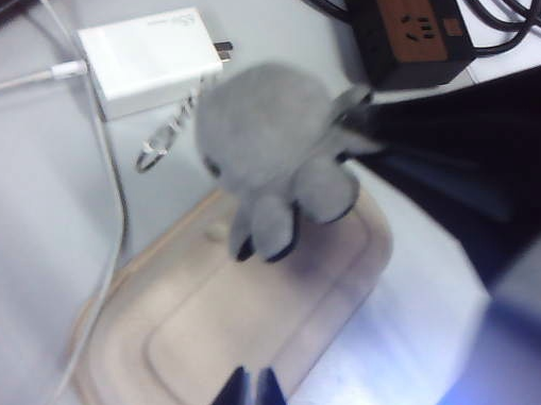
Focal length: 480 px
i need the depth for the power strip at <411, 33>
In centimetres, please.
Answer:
Around 32.3 centimetres.
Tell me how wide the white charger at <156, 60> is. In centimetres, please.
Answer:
About 6.7 centimetres, judging by the image.
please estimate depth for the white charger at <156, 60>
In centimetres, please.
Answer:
About 26.4 centimetres.
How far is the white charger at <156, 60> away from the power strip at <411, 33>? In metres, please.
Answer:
About 0.167 metres.
